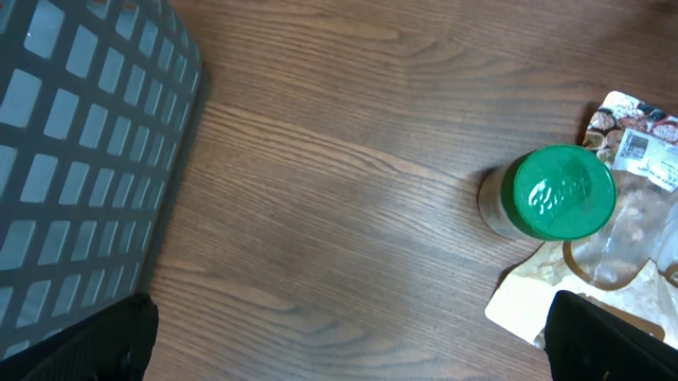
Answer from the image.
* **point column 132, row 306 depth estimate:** 86 millimetres.
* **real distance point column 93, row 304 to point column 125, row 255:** 40 millimetres.
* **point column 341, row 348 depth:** 311 millimetres.
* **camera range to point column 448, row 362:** 300 millimetres.
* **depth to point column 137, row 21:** 217 millimetres.
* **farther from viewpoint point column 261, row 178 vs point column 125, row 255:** Point column 261, row 178.
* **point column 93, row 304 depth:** 244 millimetres.
